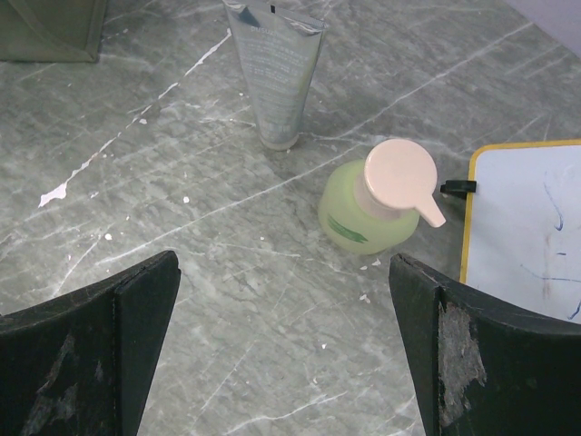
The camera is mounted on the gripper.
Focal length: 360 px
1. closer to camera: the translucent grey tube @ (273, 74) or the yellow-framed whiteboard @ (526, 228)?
The translucent grey tube.
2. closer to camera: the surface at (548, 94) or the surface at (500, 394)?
The surface at (500, 394).
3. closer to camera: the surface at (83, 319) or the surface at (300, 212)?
The surface at (83, 319).
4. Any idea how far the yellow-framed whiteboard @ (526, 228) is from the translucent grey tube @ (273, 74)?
28.8 centimetres.
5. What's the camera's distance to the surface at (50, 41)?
41.6 centimetres.
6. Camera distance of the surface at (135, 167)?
41.4 centimetres.
